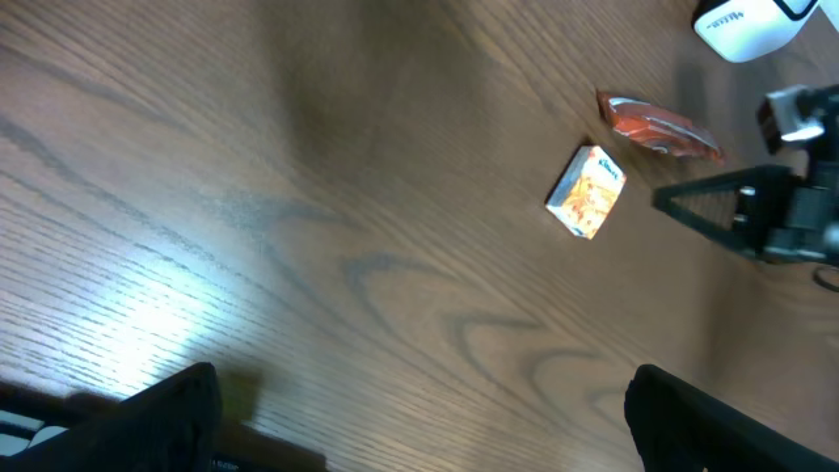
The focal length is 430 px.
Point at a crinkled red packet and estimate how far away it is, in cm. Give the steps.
Location: (650, 125)
Endpoints: (651, 149), (666, 110)
Size in pixels = sqrt((666 - 651)^2 + (149 - 110)^2) = 42 px
True size ≈ 4.1 cm
Depth = focal length * true size / size in pixels = 430 * 4.1 / 42 = 42.0 cm
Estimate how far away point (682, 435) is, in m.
0.076
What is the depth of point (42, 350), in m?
0.281
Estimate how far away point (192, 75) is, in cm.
29.5
